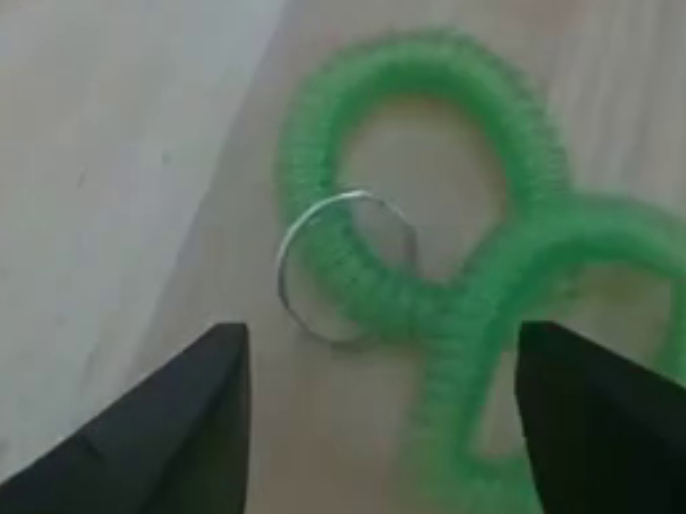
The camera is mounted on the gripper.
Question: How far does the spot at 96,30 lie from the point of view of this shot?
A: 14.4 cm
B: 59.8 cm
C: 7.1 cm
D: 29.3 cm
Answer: A: 14.4 cm

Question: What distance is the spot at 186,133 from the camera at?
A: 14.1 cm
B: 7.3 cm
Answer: A: 14.1 cm

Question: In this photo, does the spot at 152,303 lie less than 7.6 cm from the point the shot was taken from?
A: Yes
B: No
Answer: B: No

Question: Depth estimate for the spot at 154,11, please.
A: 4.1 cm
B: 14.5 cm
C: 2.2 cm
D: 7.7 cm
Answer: B: 14.5 cm

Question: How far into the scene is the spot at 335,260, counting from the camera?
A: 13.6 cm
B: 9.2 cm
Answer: A: 13.6 cm

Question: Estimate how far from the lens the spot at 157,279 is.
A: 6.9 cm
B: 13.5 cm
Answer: B: 13.5 cm

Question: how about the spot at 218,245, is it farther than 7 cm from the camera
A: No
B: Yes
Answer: B: Yes

